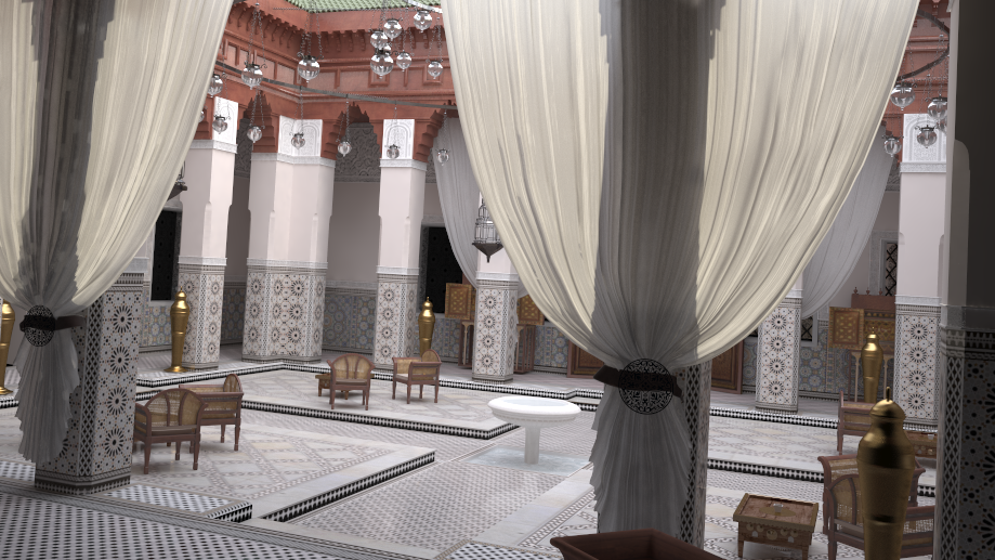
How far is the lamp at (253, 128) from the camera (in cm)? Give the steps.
Edges: (260, 89), (253, 143)
True size ≈ 30.0 cm
Apparent size = √((260 − 253)² + (143 − 89)²) = 54 px
Focal length ≈ 960 px
Distance from the camera = focal length × true size ÷ apparent size = 960 × 30.0 ÷ 54 = 533.3 cm
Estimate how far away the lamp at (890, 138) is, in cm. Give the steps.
Edges: (903, 83), (892, 156)
True size ≈ 34.5 cm
Apparent size = √((903 − 892)² + (156 − 83)²) = 74 px
Distance from the camera = focal length × true size ÷ apparent size = 960 × 34.5 ÷ 74 = 447.6 cm
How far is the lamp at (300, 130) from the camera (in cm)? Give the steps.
Edges: (299, 84), (299, 149)
True size ≈ 37.2 cm
Apparent size = 149 − 84 = 65 px
Distance from the camera = focal length × true size ÷ apparent size = 960 × 37.2 ÷ 65 = 549.4 cm
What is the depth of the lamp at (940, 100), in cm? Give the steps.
Edges: (948, 42), (945, 132)
True size ≈ 35.5 cm
Apparent size = √((948 − 945)² + (132 − 42)²) = 90 px
Distance from the camera = focal length × true size ÷ apparent size = 960 × 35.5 ÷ 90 = 378.7 cm
